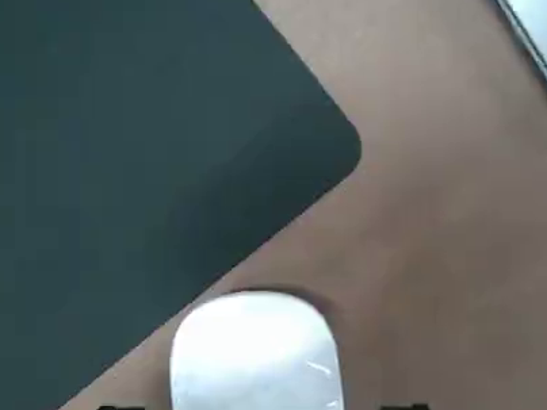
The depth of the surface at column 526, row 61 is 16 cm.
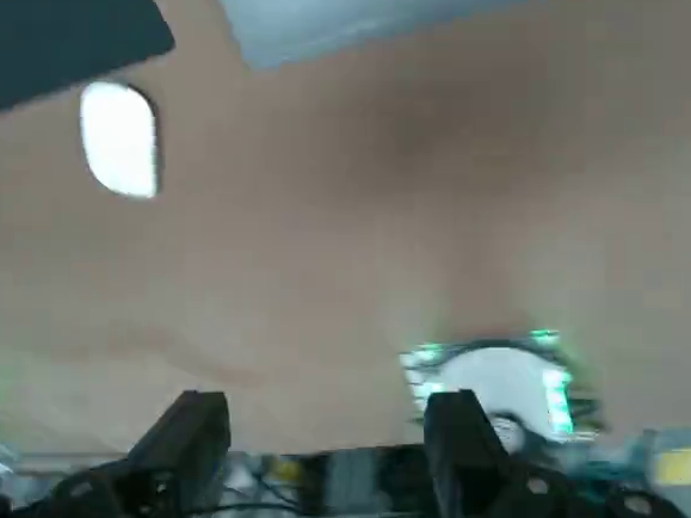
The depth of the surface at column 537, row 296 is 52 cm.
